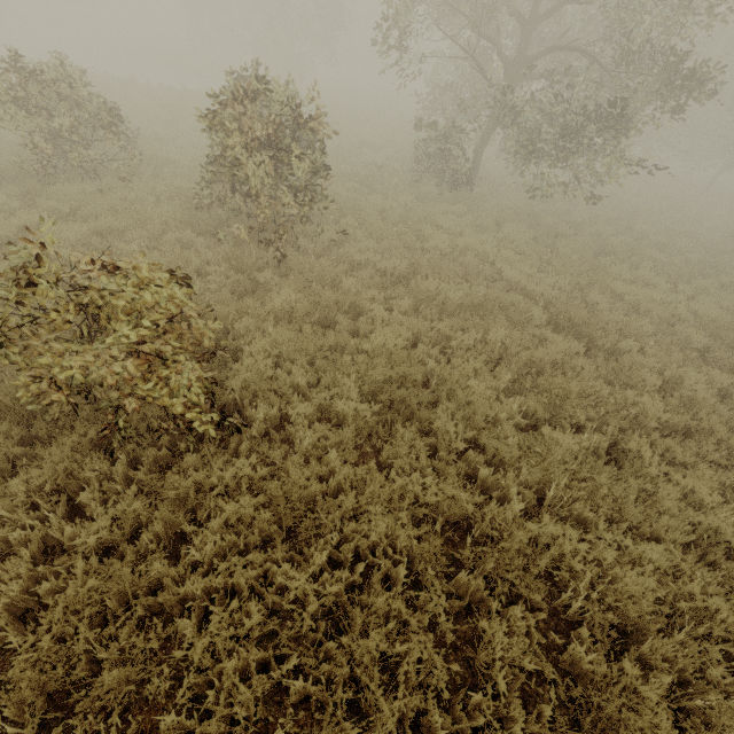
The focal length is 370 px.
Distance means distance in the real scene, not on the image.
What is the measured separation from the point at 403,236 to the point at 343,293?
2.94 m

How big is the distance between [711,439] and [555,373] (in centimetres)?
219

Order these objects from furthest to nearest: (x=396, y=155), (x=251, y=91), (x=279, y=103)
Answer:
1. (x=396, y=155)
2. (x=279, y=103)
3. (x=251, y=91)

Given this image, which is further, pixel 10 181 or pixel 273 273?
pixel 10 181

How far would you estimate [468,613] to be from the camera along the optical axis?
347 centimetres

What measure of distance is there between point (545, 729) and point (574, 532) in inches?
60.4

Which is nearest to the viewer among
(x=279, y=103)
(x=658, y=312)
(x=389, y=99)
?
(x=279, y=103)

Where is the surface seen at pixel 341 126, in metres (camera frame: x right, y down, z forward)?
(-1.52, -14.12, 21.56)

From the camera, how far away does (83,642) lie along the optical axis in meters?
2.72

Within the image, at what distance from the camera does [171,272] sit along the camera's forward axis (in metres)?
3.84

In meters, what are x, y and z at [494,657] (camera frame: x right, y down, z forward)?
(1.06, 2.40, 3.03)

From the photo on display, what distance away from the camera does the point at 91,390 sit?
11.7ft

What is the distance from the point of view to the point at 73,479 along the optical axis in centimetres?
363

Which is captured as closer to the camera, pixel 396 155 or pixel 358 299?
pixel 358 299

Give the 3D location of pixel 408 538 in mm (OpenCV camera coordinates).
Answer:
(407, 1667, 3568)

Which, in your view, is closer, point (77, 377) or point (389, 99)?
point (77, 377)

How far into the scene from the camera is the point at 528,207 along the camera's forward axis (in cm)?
1359

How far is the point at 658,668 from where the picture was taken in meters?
3.19

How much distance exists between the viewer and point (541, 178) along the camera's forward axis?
38.5 ft

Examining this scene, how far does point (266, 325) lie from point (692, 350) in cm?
852

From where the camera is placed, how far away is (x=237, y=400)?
4.61 m

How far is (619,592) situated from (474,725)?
6.42 ft
